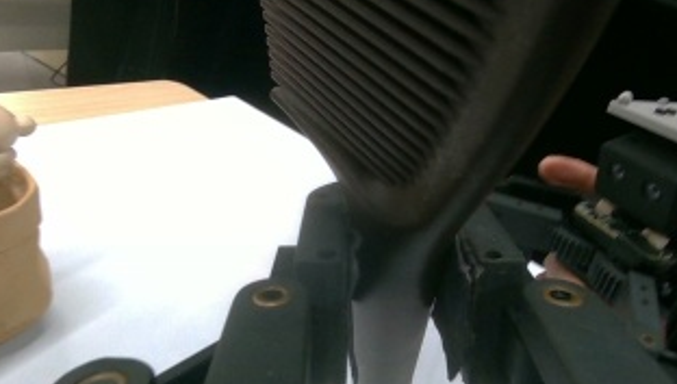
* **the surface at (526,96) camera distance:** 2.1 inches
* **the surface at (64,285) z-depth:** 10.6 inches
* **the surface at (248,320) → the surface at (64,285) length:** 9.8 inches
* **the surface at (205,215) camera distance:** 14.5 inches
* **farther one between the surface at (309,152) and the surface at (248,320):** the surface at (309,152)
